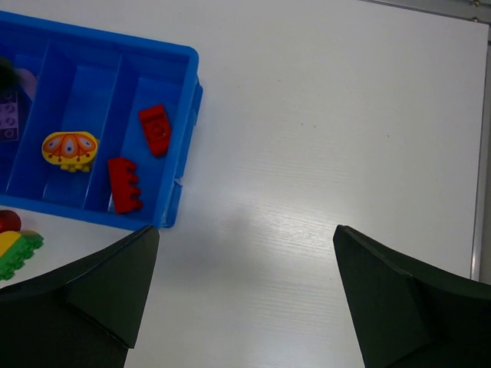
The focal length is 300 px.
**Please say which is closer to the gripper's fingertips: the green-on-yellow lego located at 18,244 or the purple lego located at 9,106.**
the green-on-yellow lego

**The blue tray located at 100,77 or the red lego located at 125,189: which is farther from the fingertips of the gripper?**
the blue tray

